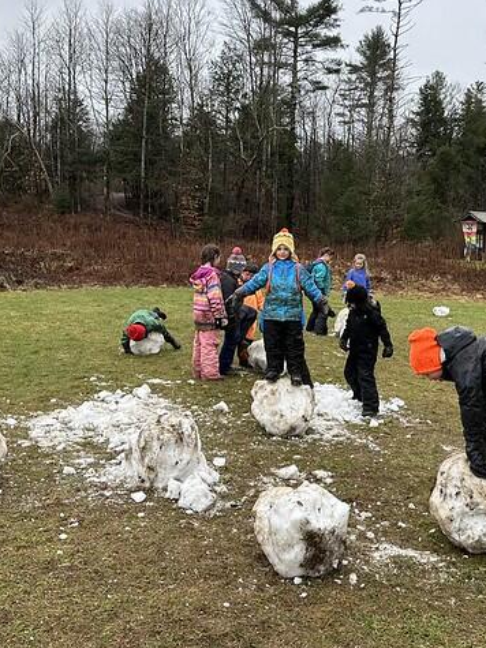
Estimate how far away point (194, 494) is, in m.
4.633
